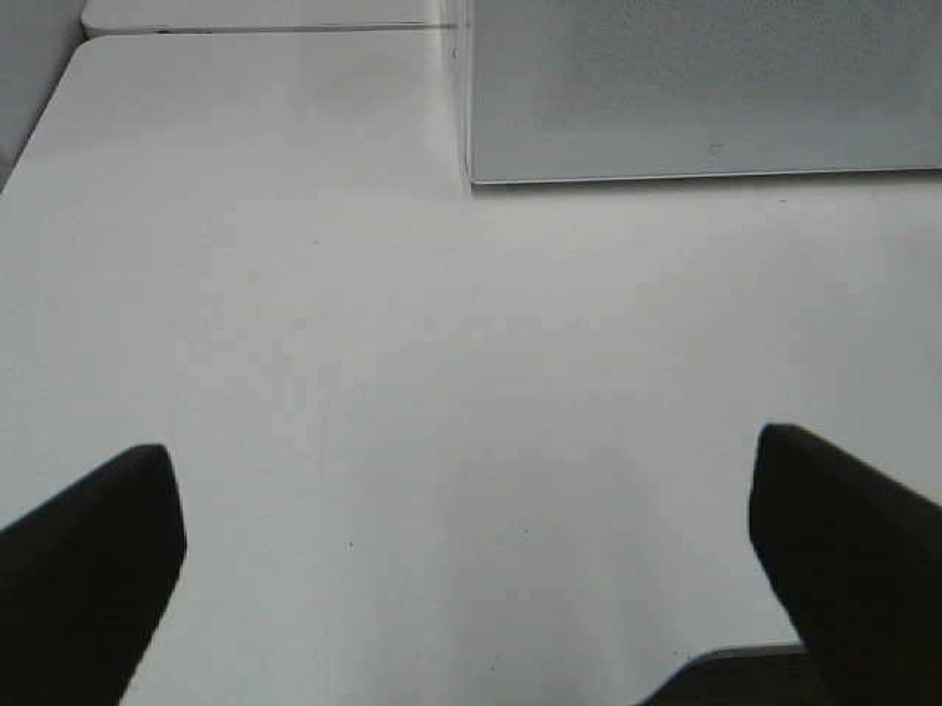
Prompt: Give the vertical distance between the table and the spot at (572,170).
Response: 21 millimetres.

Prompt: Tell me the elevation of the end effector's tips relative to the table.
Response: 253 millimetres.

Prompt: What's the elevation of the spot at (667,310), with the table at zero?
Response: 0 millimetres.

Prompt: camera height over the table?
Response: 367 millimetres.

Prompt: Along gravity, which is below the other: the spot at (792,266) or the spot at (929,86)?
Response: The spot at (792,266).

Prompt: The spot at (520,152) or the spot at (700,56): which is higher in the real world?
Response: The spot at (700,56).

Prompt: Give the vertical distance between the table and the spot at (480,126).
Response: 64 millimetres.

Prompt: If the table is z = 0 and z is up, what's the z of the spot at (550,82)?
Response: 94 millimetres.

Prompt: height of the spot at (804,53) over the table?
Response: 108 millimetres.

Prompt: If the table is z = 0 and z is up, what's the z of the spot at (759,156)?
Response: 26 millimetres.

